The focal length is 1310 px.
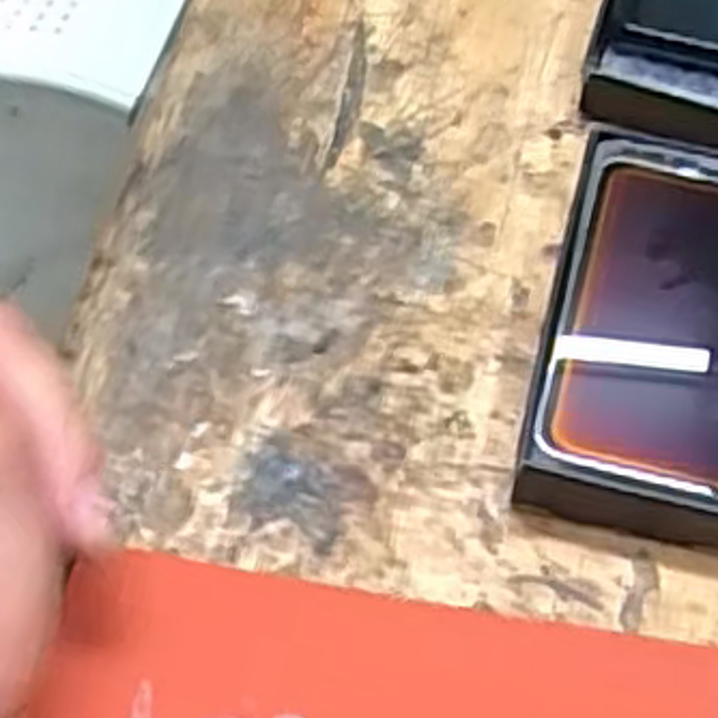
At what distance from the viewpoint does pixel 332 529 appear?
0.831 feet

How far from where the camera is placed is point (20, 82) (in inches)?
29.95

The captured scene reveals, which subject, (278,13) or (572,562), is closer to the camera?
(572,562)

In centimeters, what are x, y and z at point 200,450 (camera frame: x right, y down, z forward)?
(-3.0, 1.7, 26.2)

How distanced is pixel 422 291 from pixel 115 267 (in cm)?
6.7

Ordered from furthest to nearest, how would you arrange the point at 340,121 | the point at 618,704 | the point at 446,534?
the point at 340,121 → the point at 446,534 → the point at 618,704

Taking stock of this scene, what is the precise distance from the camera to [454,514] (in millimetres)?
256

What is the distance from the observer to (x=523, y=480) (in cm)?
25.4

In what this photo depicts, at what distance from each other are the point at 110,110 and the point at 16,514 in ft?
1.922

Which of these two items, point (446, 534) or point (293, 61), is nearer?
point (446, 534)

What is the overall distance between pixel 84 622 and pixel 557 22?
0.668 feet

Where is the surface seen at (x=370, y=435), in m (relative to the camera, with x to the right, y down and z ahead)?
(0.003, 0.015, 0.266)

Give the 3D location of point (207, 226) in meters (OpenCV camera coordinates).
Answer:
(-0.034, -0.030, 0.297)

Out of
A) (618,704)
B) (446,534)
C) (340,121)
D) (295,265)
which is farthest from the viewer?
(340,121)

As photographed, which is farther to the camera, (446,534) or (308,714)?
(446,534)

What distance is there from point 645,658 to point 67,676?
98 mm

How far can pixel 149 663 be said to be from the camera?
232 millimetres

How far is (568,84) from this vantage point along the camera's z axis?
32.9 centimetres

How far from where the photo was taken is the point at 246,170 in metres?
0.310

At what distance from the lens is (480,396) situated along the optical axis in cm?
27.3

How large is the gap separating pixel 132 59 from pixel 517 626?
22.96 inches

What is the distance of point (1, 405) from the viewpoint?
21.4cm

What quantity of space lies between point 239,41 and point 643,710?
19.8 centimetres
